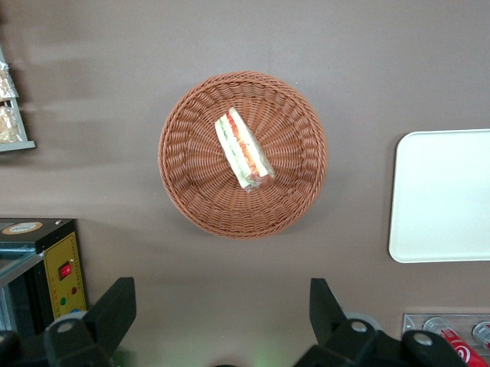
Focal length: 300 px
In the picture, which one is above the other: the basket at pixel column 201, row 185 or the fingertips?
In the picture, the basket at pixel column 201, row 185 is above the fingertips.
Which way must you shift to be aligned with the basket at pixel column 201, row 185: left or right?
I'm going with left.
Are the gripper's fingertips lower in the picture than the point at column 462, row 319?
No.
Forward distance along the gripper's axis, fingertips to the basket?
Around 41.2 cm to go.
